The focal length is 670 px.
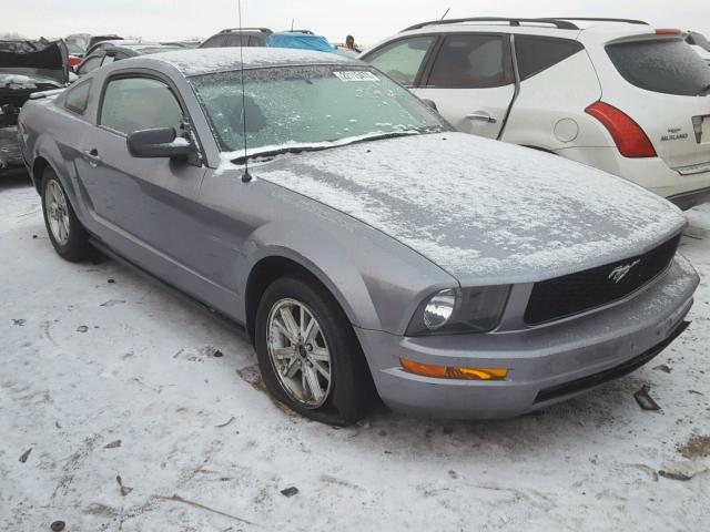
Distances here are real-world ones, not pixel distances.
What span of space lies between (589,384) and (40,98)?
15.4 feet

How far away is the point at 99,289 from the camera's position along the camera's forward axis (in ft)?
14.2

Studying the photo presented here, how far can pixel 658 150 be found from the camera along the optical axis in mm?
4500

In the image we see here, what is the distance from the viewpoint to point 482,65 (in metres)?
5.32

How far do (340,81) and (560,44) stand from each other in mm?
2022

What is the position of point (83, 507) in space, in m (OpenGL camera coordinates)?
(-0.95, -0.85, -2.37)

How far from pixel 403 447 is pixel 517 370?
0.65m

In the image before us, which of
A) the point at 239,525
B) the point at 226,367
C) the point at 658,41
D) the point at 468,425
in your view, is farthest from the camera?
the point at 658,41

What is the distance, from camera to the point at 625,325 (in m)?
2.53

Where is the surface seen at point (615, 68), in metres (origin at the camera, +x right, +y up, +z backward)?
(1.80, 1.37, -4.66)

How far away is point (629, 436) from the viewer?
8.96 ft

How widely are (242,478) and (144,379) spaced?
94 cm

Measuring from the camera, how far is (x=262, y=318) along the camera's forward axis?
295 centimetres

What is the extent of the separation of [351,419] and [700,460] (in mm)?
1343

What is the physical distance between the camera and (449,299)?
7.50 ft

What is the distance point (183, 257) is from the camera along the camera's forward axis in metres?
3.39

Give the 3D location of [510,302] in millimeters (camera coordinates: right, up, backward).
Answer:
(534, -124, -2311)

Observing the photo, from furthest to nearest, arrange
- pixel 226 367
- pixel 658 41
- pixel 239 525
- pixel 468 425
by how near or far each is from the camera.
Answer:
pixel 658 41 > pixel 226 367 > pixel 468 425 > pixel 239 525

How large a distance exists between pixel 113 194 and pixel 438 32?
315cm

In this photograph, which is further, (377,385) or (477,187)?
(477,187)

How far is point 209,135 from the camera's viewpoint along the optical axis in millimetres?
3234

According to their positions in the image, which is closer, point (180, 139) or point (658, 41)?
point (180, 139)

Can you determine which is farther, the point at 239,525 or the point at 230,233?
the point at 230,233
